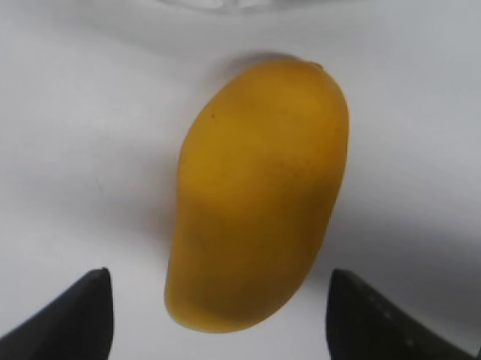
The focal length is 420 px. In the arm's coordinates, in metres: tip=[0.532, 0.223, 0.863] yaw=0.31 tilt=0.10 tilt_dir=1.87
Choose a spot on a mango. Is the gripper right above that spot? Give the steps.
Mango: pixel (263, 157)
Spot straight below the gripper: (217, 256)
Offset right in the image ~ 0.015 m
Offset up in the image ~ 0.038 m
Image right, in the arm's axes = (cos(yaw), sin(yaw)) = (cos(0.31), sin(0.31)) = (0.952, 0.305)
Image up, in the arm's axes = (-sin(yaw), cos(yaw)) = (-0.305, 0.952)
Move = offset right * image right + offset up * image up = 0.015 * (0.952, 0.305) + 0.038 * (-0.305, 0.952) = (0.003, 0.041) m
New position = tip + move = (0.532, 0.223) + (0.003, 0.041) = (0.535, 0.264) m
Length of the move = sqrt(0.003**2 + 0.041**2) = 0.041 m
Lined up (within 0.02 m)? 0.041 >= 0.02, so no
